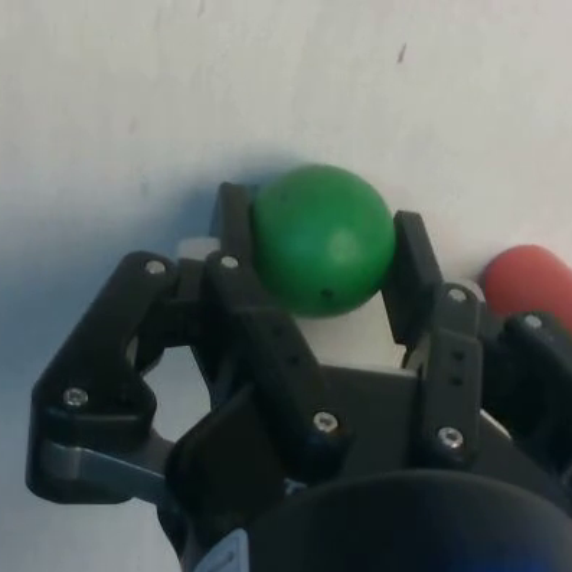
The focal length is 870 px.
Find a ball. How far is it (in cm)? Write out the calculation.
Location: (323, 237)
Edges: (319, 164), (329, 316)
Span in the image = √((329 - 319)² + (316 - 164)²) = 152 px
True span ≈ 4.1 cm
Distance from the camera = focal length × true span / span in the image = 870 × 4.1 / 152 = 23.5 cm
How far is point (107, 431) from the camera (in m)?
0.152
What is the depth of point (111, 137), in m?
0.250
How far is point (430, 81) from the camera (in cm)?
25.4
